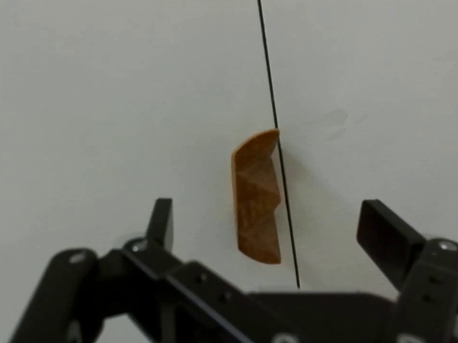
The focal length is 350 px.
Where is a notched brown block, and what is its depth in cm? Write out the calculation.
Pixel: (256, 198)
Opposite edges: (254, 135), (257, 260)
Size in pixels = sqrt((257 - 254)^2 + (260 - 135)^2) = 125 px
Physical size ≈ 6.7 cm
Depth = focal length * physical size / size in pixels = 350 * 6.7 / 125 = 18.8 cm
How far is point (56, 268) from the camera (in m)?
0.102
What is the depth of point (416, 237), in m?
0.126
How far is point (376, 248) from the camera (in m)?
0.146
